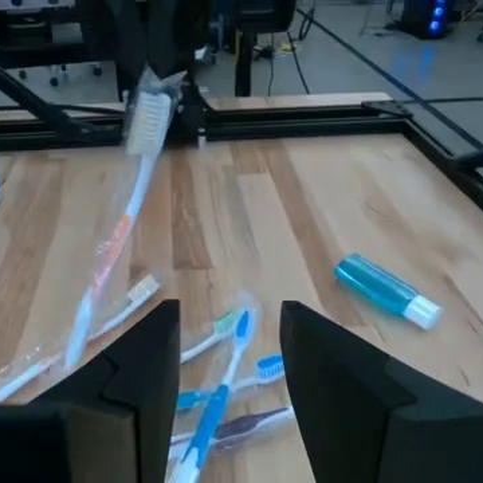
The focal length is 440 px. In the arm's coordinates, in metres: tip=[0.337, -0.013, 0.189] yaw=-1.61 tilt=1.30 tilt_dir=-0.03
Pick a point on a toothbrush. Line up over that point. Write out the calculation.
Toothbrush: at (240, 342)
Spot straight below the gripper: below the picture
Error right in the picture ~ 0.023 m
Error up in the picture ~ 0.146 m
Picture right, in the arm's axes = (cos(yaw), sin(yaw)) = (cos(-1.61), sin(-1.61)) = (-0.039, -0.999)
Picture up, in the arm's axes = (-sin(yaw), cos(yaw)) = (0.999, -0.039)
Move = error right * picture right + error up * picture up = 0.023 * (-0.039, -0.999) + 0.146 * (0.999, -0.039) = (0.145, -0.029) m
Target = tip + move = (0.337, -0.013) + (0.145, -0.029) = (0.482, -0.042) m
Length of the move = sqrt(0.145**2 + (-0.029)**2) = 0.148 m
Lined up already (within 0.02 m)? 0.148 >= 0.02, so no
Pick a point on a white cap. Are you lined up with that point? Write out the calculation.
White cap: at (423, 310)
Spot straight below the gripper: below the picture
Error right in the picture ~ 0.177 m
Error up in the picture ~ 0.180 m
Picture right, in the arm's axes = (cos(yaw), sin(yaw)) = (cos(-1.61), sin(-1.61)) = (-0.039, -0.999)
Picture up, in the arm's axes = (-sin(yaw), cos(yaw)) = (0.999, -0.039)
Move = error right * picture right + error up * picture up = 0.177 * (-0.039, -0.999) + 0.180 * (0.999, -0.039) = (0.173, -0.184) m
Target = tip + move = (0.337, -0.013) + (0.173, -0.184) = (0.510, -0.197) m
Length of the move = sqrt(0.173**2 + (-0.184)**2) = 0.253 m
Lined up (within 0.02 m)? 0.253 >= 0.02, so no
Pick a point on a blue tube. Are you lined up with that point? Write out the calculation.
Blue tube: at (364, 277)
Spot straight below the gripper: below the picture
Error right in the picture ~ 0.142 m
Error up in the picture ~ 0.223 m
Picture right, in the arm's axes = (cos(yaw), sin(yaw)) = (cos(-1.61), sin(-1.61)) = (-0.039, -0.999)
Picture up, in the arm's axes = (-sin(yaw), cos(yaw)) = (0.999, -0.039)
Move = error right * picture right + error up * picture up = 0.142 * (-0.039, -0.999) + 0.223 * (0.999, -0.039) = (0.217, -0.151) m
Target = tip + move = (0.337, -0.013) + (0.217, -0.151) = (0.554, -0.164) m
Length of the move = sqrt(0.217**2 + (-0.151)**2) = 0.264 m
Lined up (within 0.02 m)? 0.264 >= 0.02, so no
